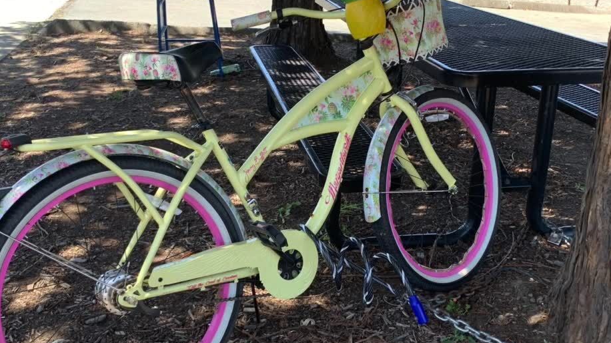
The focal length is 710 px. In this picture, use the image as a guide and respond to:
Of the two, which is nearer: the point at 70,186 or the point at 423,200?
the point at 70,186

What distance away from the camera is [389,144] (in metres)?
2.91

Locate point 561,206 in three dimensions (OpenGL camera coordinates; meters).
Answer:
(1.45, -0.20, -4.05)

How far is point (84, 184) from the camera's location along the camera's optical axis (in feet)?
7.40

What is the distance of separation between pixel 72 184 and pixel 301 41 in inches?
181

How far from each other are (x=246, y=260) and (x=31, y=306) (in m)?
1.10

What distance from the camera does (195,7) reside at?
10.3 m

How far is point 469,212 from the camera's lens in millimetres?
3494

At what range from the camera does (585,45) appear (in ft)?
12.6

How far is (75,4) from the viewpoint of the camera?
1024cm

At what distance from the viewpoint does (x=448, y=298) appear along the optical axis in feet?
10.2

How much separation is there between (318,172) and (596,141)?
1.06 meters

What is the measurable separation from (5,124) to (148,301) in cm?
299

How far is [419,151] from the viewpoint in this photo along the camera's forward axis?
342 cm

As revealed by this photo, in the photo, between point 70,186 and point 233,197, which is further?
point 233,197

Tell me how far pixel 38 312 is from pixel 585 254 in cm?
219

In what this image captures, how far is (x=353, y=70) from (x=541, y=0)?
1326cm

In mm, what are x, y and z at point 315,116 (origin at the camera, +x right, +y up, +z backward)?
(40, 212, -2746)

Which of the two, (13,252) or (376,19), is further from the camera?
(376,19)

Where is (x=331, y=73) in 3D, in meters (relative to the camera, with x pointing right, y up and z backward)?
(0.24, 0.88, -6.40)

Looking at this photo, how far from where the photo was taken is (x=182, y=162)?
7.76 ft

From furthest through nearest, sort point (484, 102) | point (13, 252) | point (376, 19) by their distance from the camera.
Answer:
point (484, 102) > point (376, 19) > point (13, 252)

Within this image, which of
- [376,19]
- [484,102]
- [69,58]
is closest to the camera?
[376,19]
